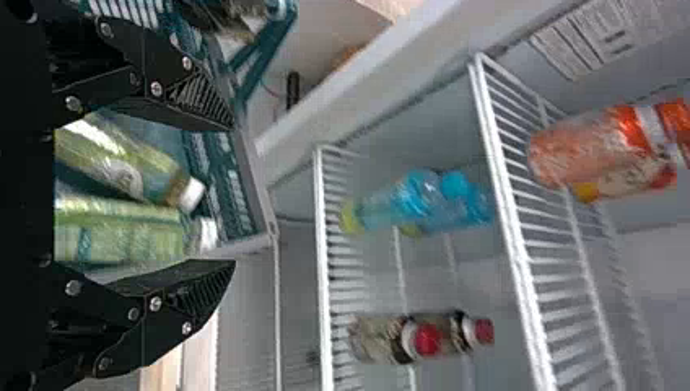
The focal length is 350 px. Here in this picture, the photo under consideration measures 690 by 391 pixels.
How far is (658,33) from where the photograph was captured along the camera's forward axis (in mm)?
392

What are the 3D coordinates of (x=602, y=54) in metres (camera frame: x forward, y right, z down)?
(0.420, 0.303, -0.167)

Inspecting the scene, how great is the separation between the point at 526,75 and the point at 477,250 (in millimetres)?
368

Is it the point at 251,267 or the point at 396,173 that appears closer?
the point at 396,173

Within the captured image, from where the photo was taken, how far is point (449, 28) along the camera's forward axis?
1.193 ft

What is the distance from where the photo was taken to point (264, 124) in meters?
1.450

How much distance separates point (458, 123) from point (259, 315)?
0.679m

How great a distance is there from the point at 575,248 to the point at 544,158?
134mm

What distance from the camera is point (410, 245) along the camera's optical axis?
0.664 metres

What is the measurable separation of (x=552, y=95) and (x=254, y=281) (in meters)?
0.774

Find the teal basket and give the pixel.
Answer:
[266,238]

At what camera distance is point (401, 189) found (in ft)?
1.532

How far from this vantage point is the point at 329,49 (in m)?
1.429

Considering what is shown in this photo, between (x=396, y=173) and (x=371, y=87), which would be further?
(x=396, y=173)

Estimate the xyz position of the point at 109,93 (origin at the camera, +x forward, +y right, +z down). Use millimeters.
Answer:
(110, -76, -32)

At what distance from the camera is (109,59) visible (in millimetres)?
112

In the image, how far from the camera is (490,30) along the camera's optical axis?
0.368 meters
